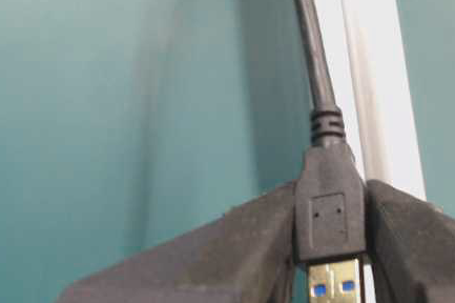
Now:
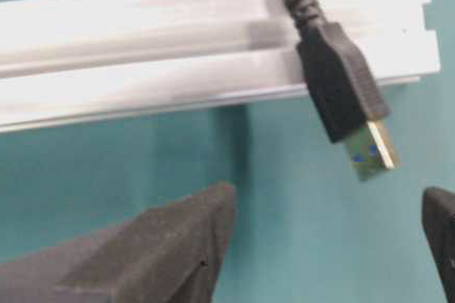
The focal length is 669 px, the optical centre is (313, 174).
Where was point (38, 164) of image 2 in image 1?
out of view
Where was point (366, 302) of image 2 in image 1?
out of view
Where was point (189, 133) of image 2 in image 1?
out of view
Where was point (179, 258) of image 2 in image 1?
on the gripper
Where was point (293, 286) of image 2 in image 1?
out of view
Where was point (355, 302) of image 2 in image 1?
out of view
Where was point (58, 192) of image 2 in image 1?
out of view
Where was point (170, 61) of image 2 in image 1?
out of view
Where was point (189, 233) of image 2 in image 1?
on the gripper
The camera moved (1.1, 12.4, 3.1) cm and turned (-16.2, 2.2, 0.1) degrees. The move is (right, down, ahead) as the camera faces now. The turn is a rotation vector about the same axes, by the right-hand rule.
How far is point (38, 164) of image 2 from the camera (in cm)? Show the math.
Match in image 1: out of view, so can't triangulate
Estimated depth ≈ 19.3 cm
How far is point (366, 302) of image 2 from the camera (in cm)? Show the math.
Match in image 1: out of view, so can't triangulate
Estimated depth ≈ 20.8 cm
